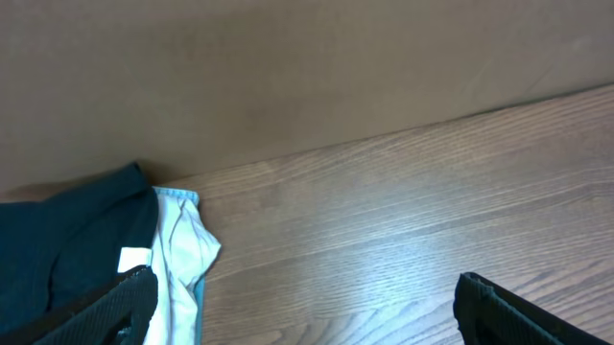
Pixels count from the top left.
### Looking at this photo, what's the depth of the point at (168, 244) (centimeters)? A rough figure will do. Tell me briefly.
Relative to the camera, the point at (168, 244) sits at a depth of 39 centimeters.

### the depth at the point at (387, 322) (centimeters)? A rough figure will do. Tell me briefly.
The point at (387, 322) lies at roughly 41 centimeters from the camera.

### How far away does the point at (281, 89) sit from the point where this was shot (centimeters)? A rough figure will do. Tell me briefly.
The point at (281, 89) appears at a camera distance of 34 centimeters.

